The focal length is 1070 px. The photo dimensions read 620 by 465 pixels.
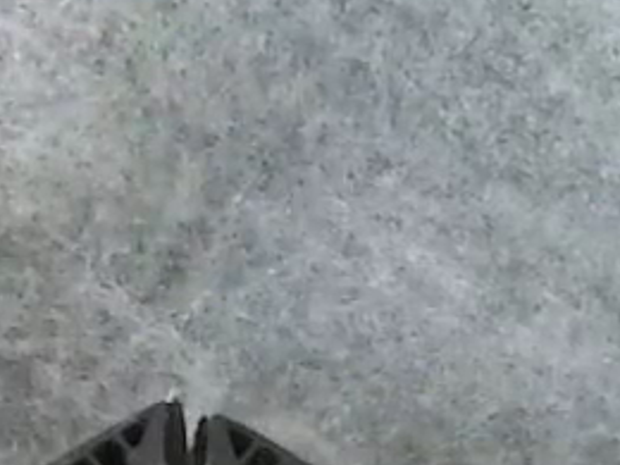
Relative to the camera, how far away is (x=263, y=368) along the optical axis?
19.1 cm

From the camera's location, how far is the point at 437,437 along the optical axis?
193 millimetres

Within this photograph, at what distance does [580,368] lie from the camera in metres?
0.205

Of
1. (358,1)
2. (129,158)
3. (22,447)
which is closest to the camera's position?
(22,447)

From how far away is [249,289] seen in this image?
0.196m

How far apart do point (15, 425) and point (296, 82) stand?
0.086 metres

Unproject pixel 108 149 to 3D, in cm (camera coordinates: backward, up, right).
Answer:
(-20.0, 1.6, -3.8)

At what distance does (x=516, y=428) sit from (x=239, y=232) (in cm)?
6.2

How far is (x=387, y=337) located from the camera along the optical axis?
0.651 ft

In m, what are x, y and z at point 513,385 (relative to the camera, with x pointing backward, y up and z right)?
(-0.200, -0.028, 0.038)

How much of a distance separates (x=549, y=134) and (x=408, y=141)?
3.0cm

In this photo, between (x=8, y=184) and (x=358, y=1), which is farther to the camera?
(x=358, y=1)

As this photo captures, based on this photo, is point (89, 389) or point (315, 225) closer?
point (89, 389)

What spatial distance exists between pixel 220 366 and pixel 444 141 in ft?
0.215

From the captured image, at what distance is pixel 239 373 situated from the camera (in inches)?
7.47

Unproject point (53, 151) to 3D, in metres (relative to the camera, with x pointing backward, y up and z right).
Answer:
(-0.198, 0.015, -0.047)

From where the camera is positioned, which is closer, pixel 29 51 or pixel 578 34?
pixel 29 51

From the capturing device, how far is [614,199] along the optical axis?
220 millimetres

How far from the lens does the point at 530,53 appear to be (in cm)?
22.9

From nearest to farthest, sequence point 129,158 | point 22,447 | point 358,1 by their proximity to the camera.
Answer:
point 22,447
point 129,158
point 358,1

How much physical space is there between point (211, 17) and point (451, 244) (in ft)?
0.215

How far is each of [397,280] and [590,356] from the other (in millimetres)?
40

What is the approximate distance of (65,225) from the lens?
193 millimetres
